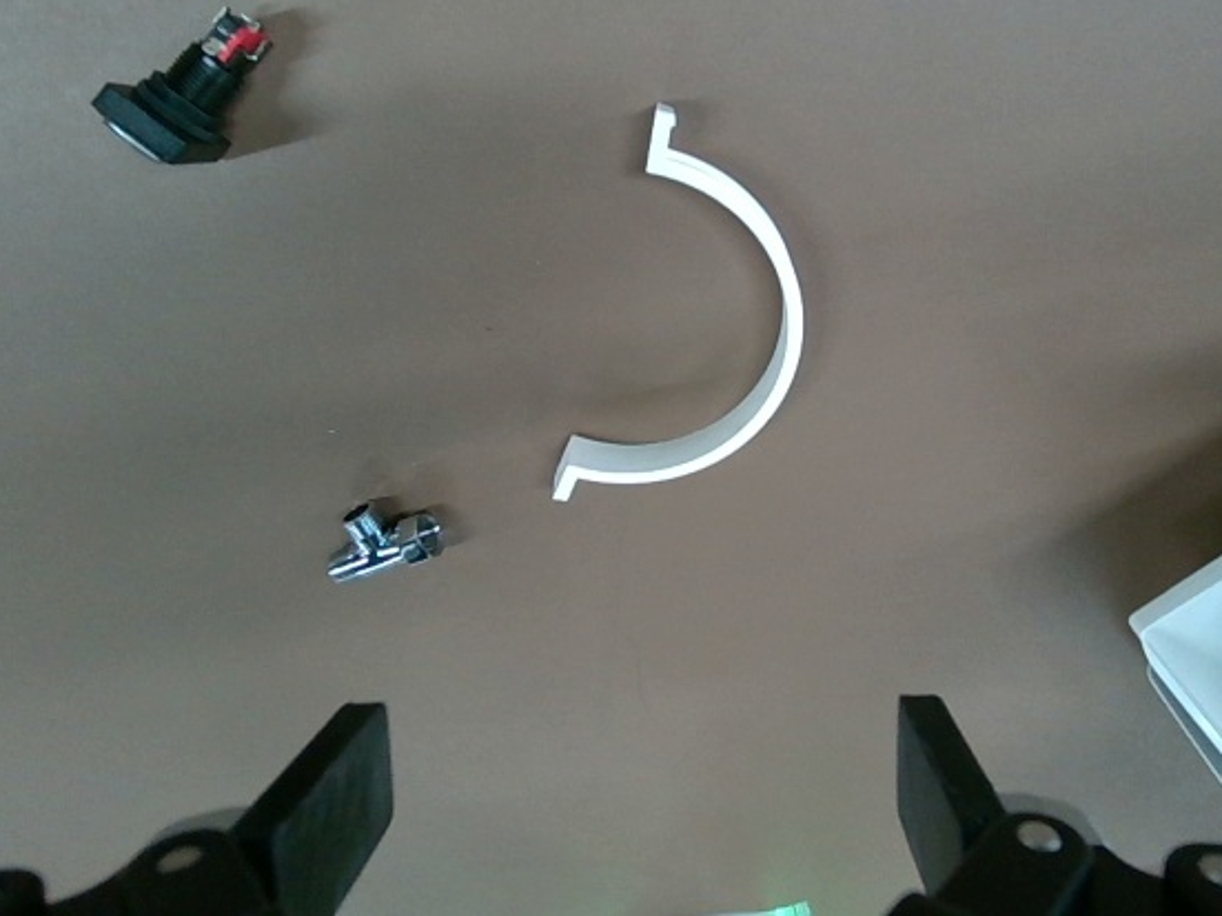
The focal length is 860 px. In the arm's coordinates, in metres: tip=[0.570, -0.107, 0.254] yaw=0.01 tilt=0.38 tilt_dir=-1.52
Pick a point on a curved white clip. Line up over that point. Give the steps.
Curved white clip: at (591, 460)
Going straight down, the gripper lands at: (668, 274)
Gap right in the image: about -0.041 m
Gap up in the image: about -0.089 m
Image right, in the arm's axes = (cos(yaw), sin(yaw)) = (cos(0.01), sin(0.01)) = (1.000, 0.010)
Image up, in the arm's axes = (-sin(yaw), cos(yaw)) = (-0.010, 1.000)
Move = gap right * image right + gap up * image up = -0.041 * (1.000, 0.010) + (-0.089) * (-0.010, 1.000) = (-0.040, -0.089) m
New position = tip + move = (0.570, -0.107) + (-0.040, -0.089) = (0.530, -0.196) m
Length of the move = sqrt((-0.040)^2 + (-0.089)^2) = 0.098 m
Lined up before moving (within 0.02 m)? 0.098 >= 0.02, so no
